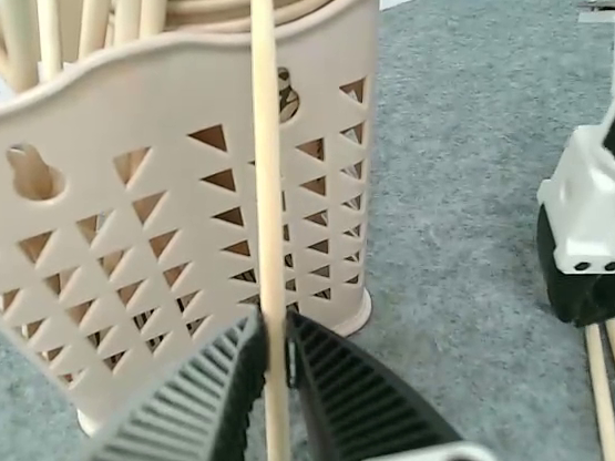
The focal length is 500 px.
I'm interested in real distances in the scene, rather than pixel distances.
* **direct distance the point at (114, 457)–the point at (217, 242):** 3.9 inches
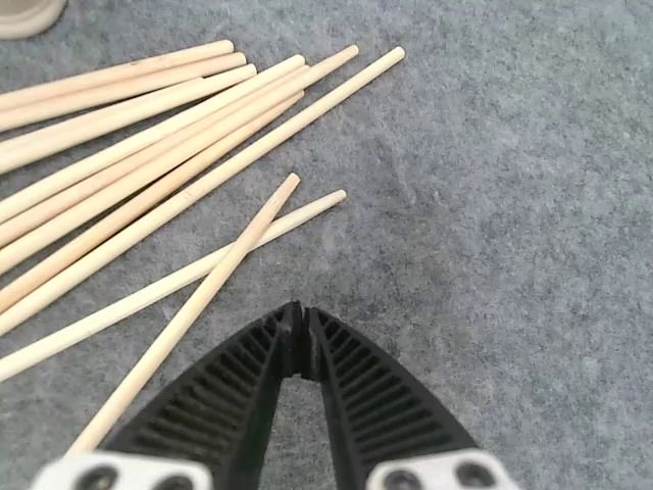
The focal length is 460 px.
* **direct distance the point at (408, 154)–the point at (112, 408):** 5.5 inches
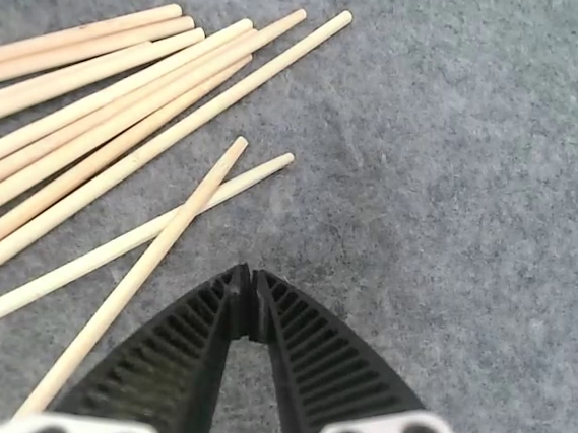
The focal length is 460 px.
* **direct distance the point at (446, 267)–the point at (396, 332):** 1.4 inches
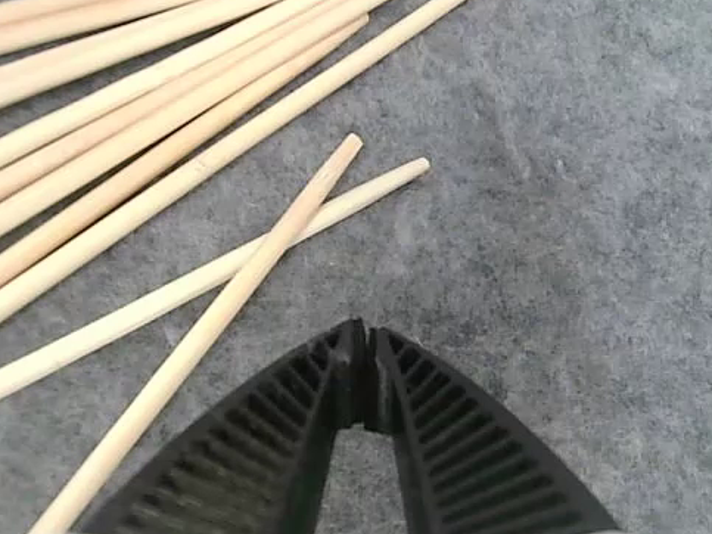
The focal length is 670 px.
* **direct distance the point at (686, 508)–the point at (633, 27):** 5.6 inches
